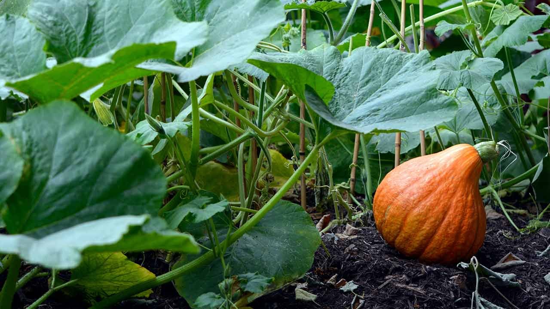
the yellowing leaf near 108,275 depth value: 48.8 in
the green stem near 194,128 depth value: 46.7 in
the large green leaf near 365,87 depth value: 51.7 in
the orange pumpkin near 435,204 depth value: 56.7 in
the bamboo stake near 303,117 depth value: 61.5 in
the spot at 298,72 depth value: 46.8 in
